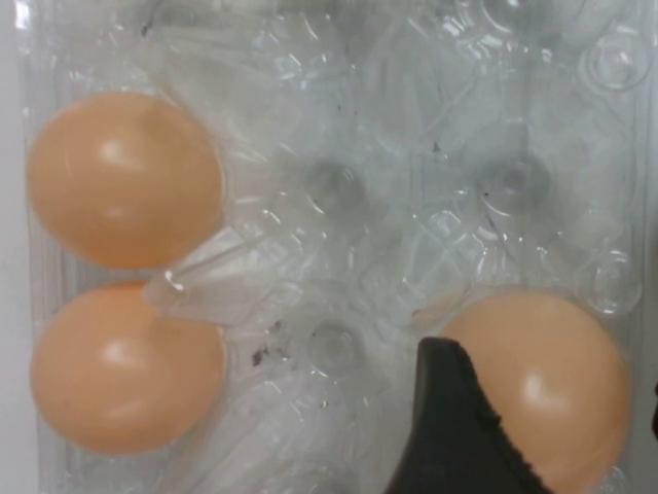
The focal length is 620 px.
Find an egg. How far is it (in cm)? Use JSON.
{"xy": [124, 174], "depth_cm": 14.3}
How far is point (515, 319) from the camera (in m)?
0.131
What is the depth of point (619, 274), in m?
0.152
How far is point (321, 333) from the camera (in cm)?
17.2
